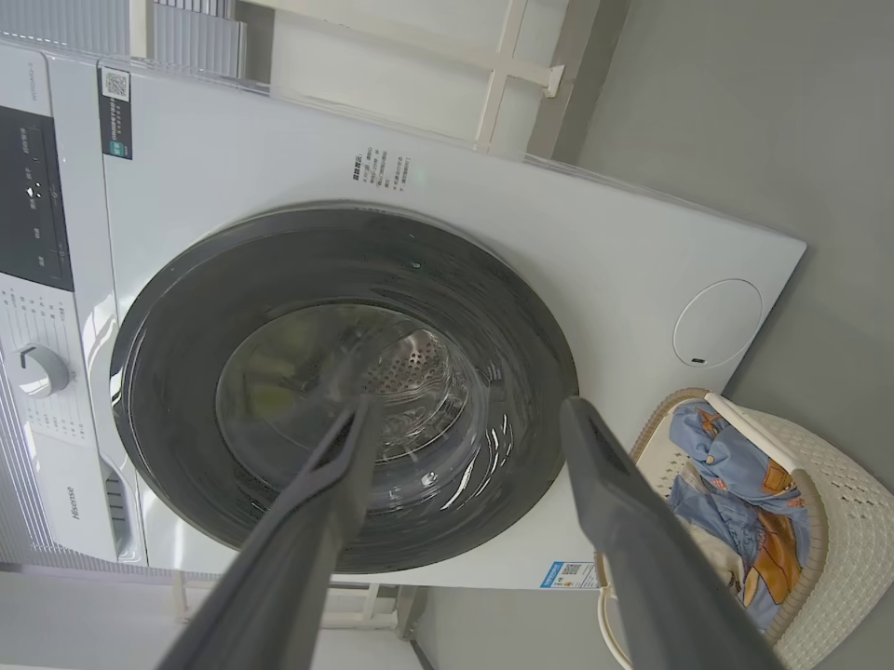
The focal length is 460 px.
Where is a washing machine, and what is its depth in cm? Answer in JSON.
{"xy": [268, 257], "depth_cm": 36.3}
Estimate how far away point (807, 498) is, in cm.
31.9
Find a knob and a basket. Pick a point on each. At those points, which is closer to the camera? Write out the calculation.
Knob: pixel (36, 370), depth ≈ 42.9 cm
Basket: pixel (860, 533), depth ≈ 32.5 cm
Comparison: 32.5 < 42.9
Closer: basket
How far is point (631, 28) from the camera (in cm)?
93.7
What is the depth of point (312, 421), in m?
0.531
